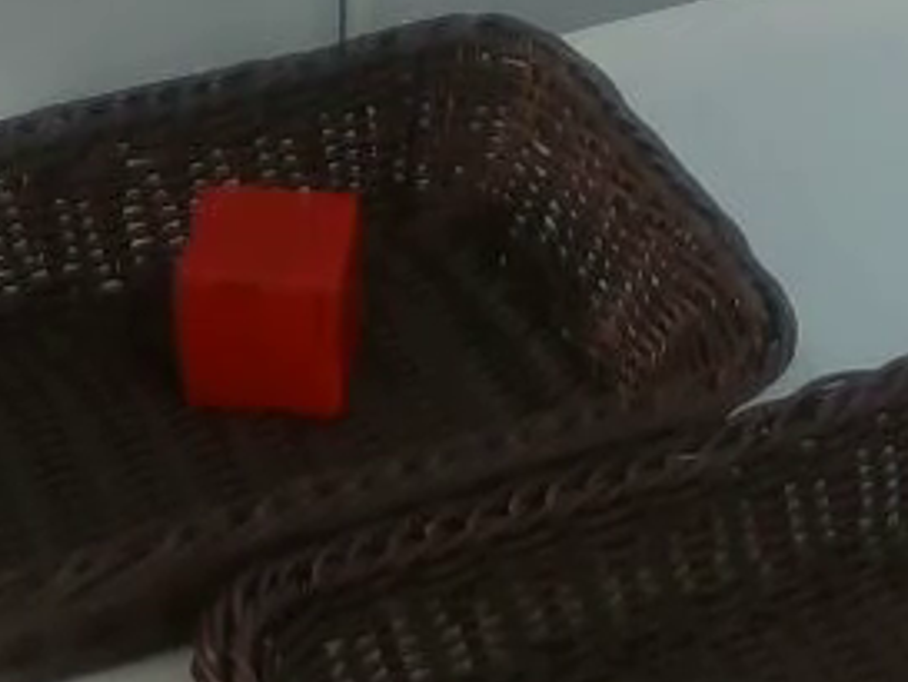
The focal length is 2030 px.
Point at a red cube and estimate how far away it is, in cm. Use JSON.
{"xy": [271, 284], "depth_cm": 57.8}
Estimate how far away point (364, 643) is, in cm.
53.1
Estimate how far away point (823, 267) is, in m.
0.69
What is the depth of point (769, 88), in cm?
76.4
